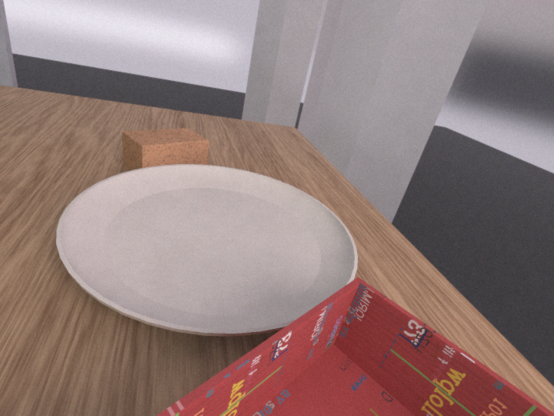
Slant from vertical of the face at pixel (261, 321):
66 degrees
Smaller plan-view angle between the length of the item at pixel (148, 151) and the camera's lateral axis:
46 degrees
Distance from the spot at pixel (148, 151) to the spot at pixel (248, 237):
13 cm
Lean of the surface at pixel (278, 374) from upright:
0 degrees
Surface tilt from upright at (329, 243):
67 degrees
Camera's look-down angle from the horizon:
28 degrees
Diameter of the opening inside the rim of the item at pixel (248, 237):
21 cm
